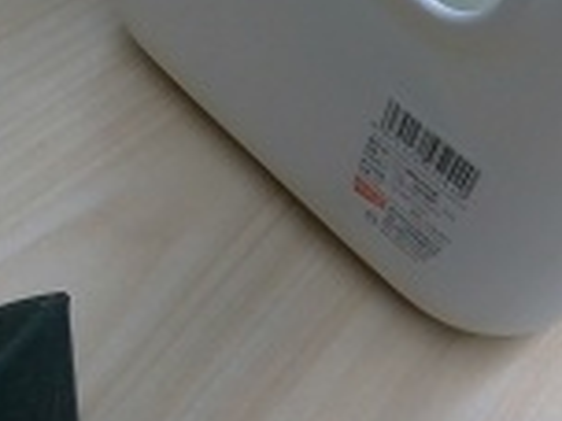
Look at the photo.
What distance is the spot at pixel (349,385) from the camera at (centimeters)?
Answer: I'd say 19.5 centimeters.
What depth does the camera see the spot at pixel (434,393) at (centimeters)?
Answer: Roughly 19.8 centimeters.
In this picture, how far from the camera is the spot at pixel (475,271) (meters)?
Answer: It's roughly 0.185 meters from the lens.
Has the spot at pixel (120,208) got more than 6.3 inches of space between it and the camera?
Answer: yes
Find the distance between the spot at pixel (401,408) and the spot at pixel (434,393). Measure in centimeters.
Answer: It comes to 1.0 centimeters.
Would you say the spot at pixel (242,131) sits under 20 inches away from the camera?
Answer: yes
